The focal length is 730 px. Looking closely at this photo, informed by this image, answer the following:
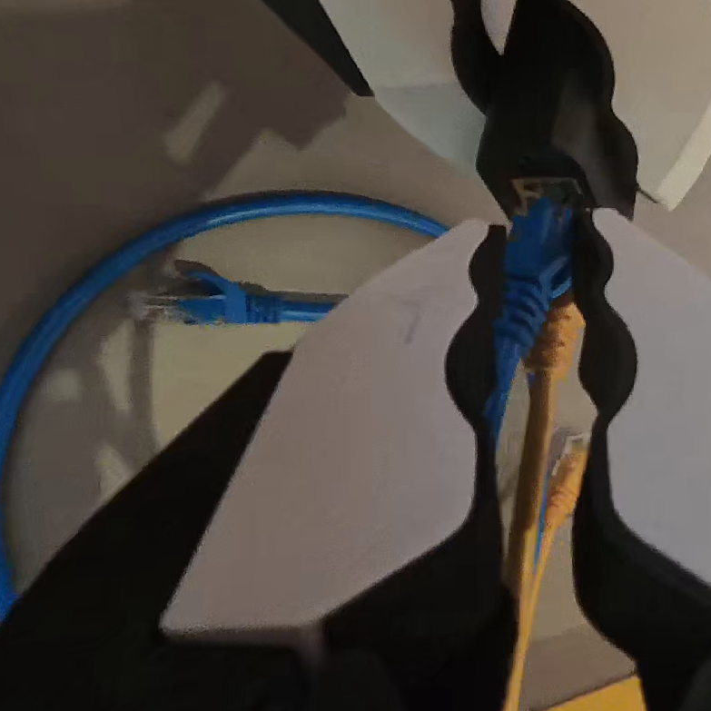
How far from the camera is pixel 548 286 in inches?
5.08

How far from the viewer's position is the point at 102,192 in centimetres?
21.6

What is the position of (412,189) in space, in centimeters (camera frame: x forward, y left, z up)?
(25.1, -2.3, 5.8)

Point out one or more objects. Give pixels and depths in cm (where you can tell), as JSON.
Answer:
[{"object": "blue ethernet plug", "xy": [528, 280], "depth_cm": 12.9}, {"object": "yellow cord", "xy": [548, 364]}, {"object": "switch", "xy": [552, 138], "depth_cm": 12.2}]

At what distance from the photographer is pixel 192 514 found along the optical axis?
3.19 inches

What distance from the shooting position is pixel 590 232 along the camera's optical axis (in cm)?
11.1

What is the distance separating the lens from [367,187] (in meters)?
0.245

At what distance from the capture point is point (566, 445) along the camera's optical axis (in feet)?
0.996

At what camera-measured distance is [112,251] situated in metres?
0.220

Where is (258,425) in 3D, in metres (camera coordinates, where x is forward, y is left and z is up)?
(0.090, 0.009, -0.007)

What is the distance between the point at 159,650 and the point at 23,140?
16.9 centimetres

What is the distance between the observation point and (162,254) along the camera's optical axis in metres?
0.225
